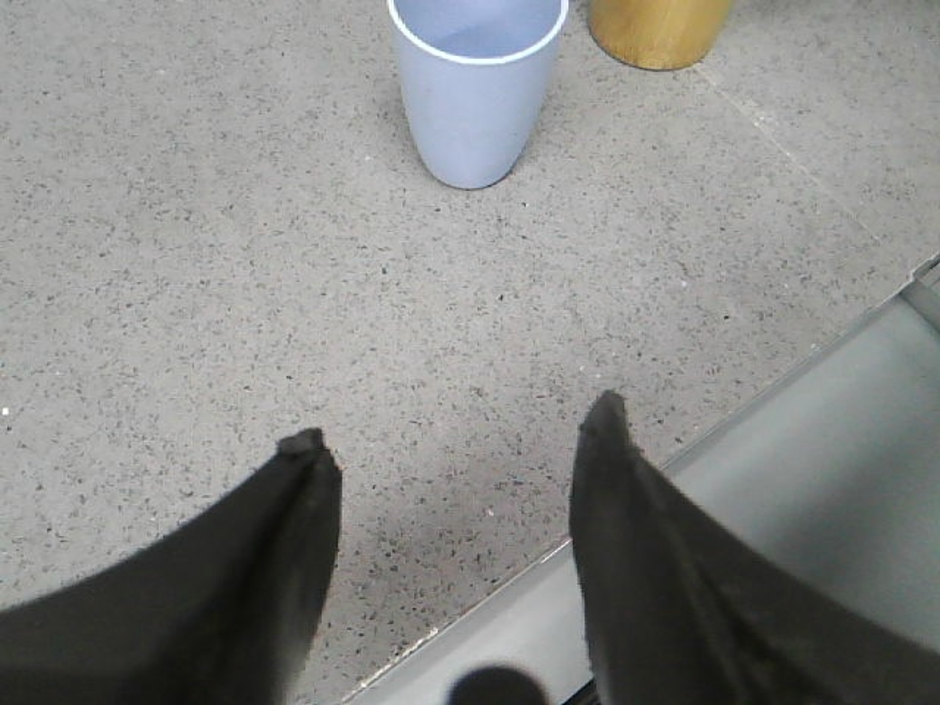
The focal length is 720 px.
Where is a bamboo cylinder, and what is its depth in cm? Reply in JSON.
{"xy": [644, 33], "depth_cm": 41.9}
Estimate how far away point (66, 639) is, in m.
0.063
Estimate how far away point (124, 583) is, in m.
0.072
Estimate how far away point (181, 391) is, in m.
0.339
